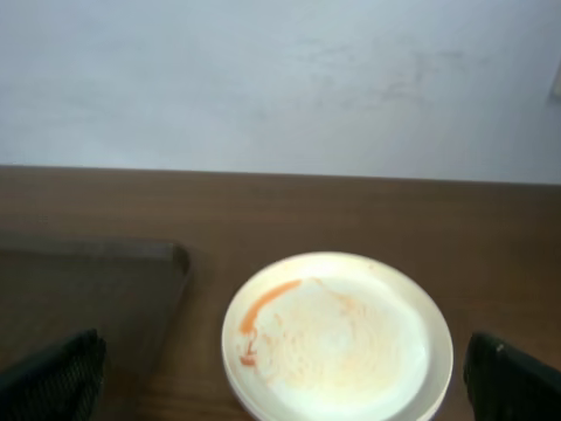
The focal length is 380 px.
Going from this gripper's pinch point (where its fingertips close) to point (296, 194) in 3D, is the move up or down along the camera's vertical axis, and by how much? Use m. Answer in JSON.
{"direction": "up", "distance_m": 0.058}

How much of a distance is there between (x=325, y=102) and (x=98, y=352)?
0.52m

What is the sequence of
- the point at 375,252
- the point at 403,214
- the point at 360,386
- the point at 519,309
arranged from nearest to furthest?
the point at 360,386 < the point at 519,309 < the point at 375,252 < the point at 403,214

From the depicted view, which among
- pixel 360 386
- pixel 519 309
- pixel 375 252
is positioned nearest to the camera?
pixel 360 386

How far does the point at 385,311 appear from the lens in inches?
13.79

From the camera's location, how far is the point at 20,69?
58.1 cm

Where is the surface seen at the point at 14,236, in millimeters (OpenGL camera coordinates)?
(-338, -34, -479)

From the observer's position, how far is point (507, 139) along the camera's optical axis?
56.6cm

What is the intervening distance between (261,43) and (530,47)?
0.36 metres

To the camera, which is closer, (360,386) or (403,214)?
(360,386)

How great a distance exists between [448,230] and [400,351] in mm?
224

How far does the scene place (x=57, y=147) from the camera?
64.6 cm

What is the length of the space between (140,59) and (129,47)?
2.2 centimetres

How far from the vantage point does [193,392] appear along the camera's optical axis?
0.30 meters

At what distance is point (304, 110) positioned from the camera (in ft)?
1.88

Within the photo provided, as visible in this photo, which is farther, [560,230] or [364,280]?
[560,230]

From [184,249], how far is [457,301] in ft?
1.01

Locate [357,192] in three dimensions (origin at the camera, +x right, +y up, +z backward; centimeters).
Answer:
(11.7, 2.8, -57.9)

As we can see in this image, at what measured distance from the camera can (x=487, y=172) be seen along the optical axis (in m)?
0.60

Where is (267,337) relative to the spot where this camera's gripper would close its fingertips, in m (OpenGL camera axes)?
(-0.012, -0.076, -0.237)

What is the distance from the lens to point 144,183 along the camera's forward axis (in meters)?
0.61

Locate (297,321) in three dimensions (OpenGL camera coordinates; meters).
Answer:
(0.016, -0.101, -0.346)

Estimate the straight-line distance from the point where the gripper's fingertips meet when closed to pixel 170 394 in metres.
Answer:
0.25

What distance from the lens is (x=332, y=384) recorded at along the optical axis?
11.70 inches

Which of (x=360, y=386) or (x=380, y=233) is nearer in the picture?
(x=360, y=386)

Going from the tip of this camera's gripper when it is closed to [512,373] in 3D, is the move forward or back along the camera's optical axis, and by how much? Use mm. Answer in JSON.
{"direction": "back", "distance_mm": 20}

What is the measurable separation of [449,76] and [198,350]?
1.572 feet
